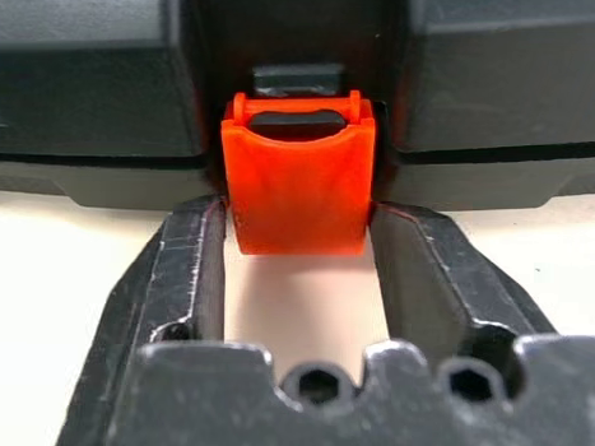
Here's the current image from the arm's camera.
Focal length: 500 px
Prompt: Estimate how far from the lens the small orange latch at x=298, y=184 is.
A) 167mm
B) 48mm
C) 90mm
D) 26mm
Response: C) 90mm

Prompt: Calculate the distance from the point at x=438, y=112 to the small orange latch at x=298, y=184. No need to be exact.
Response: 26mm.

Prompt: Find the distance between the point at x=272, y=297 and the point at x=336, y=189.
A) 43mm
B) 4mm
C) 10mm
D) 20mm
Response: A) 43mm

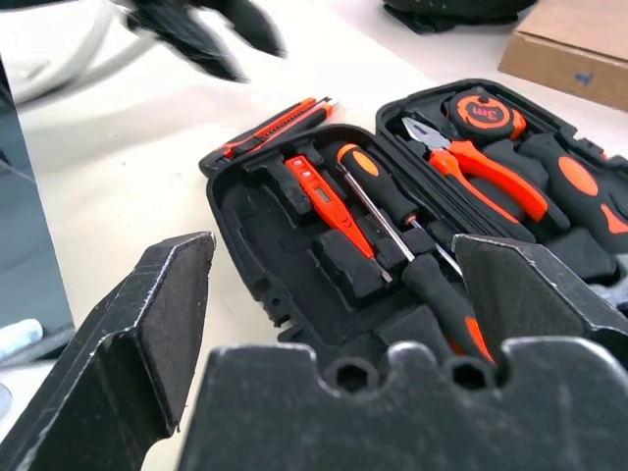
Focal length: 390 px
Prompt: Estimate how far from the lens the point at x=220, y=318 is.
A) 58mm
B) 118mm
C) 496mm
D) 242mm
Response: D) 242mm

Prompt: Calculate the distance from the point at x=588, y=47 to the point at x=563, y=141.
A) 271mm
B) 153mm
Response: B) 153mm

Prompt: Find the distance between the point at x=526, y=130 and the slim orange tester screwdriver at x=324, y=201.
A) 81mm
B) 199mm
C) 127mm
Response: B) 199mm

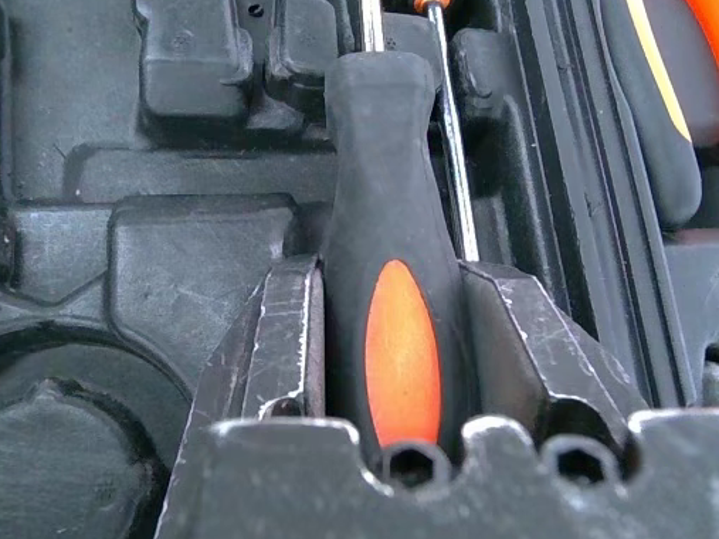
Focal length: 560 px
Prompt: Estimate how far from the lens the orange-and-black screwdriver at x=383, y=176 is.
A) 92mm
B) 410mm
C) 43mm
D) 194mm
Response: A) 92mm

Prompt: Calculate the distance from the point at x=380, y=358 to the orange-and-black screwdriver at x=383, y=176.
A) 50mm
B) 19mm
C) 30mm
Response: C) 30mm

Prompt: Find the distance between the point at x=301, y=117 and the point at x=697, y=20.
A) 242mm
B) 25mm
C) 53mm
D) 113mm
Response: D) 113mm

